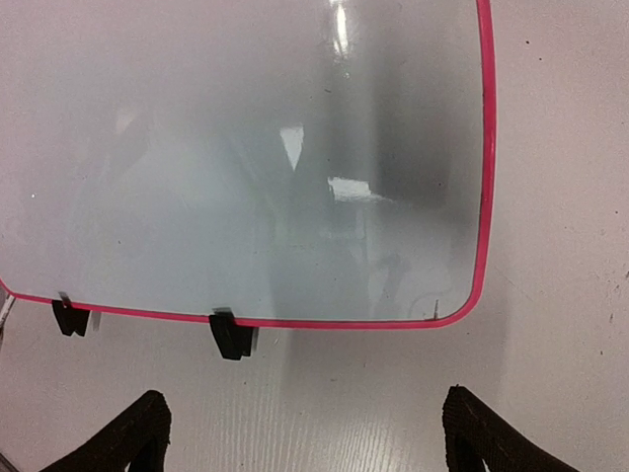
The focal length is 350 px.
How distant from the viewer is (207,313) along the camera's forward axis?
0.670ft

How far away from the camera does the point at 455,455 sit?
8.2 cm

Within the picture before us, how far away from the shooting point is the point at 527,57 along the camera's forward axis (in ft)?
0.78

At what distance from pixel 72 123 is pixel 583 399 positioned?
13.89 inches

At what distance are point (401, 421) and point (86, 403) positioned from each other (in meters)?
0.27

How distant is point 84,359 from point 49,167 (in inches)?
7.24

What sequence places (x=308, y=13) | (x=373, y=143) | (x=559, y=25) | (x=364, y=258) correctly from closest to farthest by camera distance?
(x=308, y=13), (x=373, y=143), (x=364, y=258), (x=559, y=25)

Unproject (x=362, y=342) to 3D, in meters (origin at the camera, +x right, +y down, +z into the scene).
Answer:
(0.030, 0.067, 0.210)

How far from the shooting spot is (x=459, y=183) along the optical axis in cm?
14.0

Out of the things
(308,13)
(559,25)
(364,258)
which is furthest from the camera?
(559,25)

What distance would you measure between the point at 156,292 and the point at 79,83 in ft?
0.44

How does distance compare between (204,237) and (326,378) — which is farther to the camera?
(326,378)

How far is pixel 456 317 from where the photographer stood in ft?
0.57

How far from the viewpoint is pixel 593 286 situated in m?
0.18

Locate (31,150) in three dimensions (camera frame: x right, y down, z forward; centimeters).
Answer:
(-17.7, -5.4, 16.4)

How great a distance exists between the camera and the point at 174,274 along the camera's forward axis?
194 millimetres

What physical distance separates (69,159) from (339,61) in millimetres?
162

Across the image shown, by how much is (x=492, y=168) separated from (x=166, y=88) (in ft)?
0.49

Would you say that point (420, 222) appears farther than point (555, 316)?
No

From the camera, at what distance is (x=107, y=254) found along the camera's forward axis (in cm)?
19.8

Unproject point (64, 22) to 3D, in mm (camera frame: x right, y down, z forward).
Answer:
(-130, -111, 125)

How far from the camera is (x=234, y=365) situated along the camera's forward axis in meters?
0.23

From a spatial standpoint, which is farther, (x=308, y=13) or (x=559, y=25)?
(x=559, y=25)
